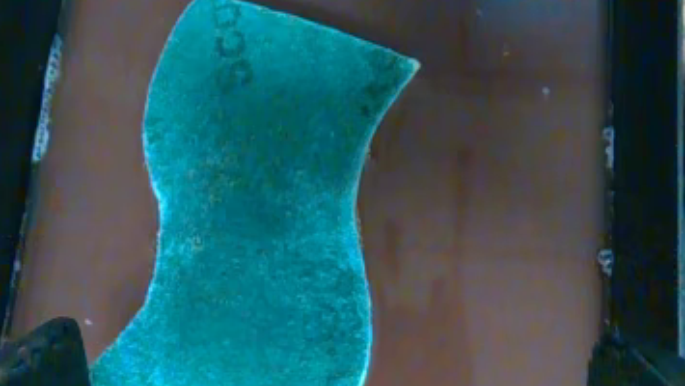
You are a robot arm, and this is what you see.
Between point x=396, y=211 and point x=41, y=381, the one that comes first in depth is point x=41, y=381.
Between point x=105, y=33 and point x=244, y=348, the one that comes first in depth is point x=244, y=348.
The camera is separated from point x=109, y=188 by 190 mm.
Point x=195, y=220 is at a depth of 170 mm.
